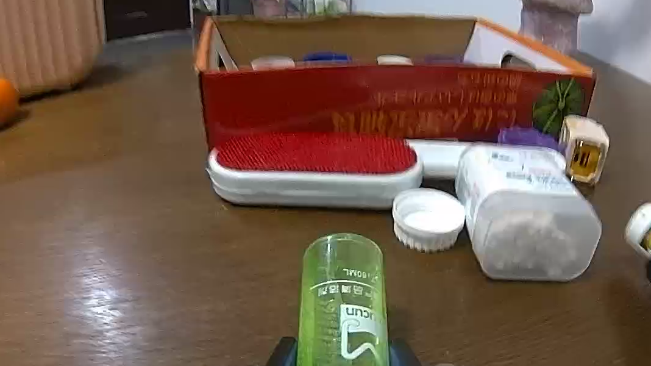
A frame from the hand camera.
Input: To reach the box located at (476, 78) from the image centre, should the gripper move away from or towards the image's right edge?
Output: Towards
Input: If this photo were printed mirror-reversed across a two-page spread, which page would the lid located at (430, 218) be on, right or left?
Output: Left
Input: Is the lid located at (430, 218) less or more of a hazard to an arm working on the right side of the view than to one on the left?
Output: More
